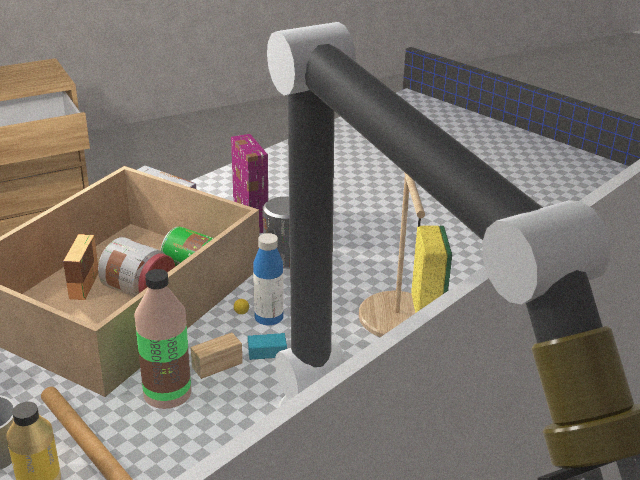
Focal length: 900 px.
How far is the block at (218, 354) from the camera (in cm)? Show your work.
True size ≈ 7.7 cm
Edges: (192, 364), (241, 346)
Size in pixels = √((241 − 192)² + (364 − 346)²) = 52 px
Depth = focal length × true size ÷ size in pixels = 900 × 7.7 ÷ 52 = 133.3 cm
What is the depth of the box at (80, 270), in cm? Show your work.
True size ≈ 10.9 cm
Edges: (80, 235), (80, 299)
Size in pixels = 299 − 235 = 64 px
Depth = focal length × true size ÷ size in pixels = 900 × 10.9 ÷ 64 = 153.3 cm
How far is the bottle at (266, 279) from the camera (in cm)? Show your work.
True size ≈ 4.4 cm
Edges: (254, 279), (282, 279)
Size in pixels = 282 − 254 = 28 px
Depth = focal length × true size ÷ size in pixels = 900 × 4.4 ÷ 28 = 141.4 cm
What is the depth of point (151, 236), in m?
1.674
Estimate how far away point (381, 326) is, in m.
1.434
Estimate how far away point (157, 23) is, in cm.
395.3
